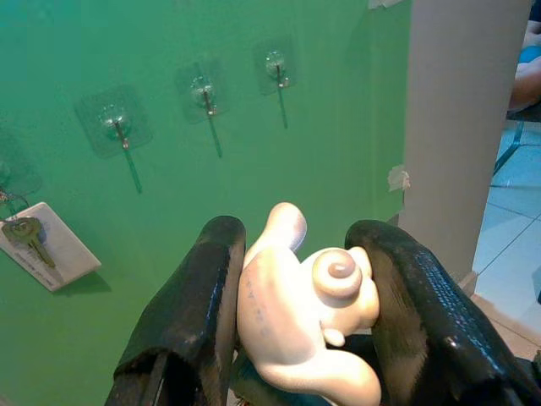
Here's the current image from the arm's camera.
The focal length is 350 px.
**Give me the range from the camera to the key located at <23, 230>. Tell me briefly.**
27.5 cm or so.

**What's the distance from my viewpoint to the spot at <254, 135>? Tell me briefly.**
Around 38.7 cm.

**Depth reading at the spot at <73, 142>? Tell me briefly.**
28.4 cm or so.

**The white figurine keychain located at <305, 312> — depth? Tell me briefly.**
Approximately 7.4 cm.

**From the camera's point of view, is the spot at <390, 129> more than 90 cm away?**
nope

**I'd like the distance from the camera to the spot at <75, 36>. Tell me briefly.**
Close to 26.3 cm.

